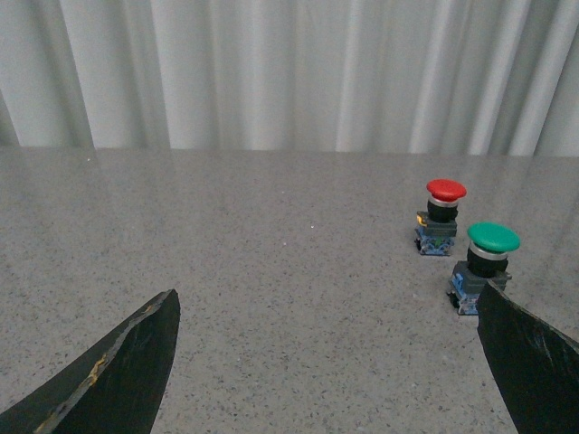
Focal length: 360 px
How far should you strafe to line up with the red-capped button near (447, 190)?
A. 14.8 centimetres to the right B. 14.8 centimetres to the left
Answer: A. 14.8 centimetres to the right
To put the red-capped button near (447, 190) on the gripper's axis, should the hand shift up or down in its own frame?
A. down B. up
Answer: A. down
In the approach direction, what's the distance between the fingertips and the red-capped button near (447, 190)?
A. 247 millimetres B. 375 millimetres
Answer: A. 247 millimetres
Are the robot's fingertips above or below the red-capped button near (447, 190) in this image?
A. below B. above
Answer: A. below
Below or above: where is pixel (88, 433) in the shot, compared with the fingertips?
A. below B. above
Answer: A. below
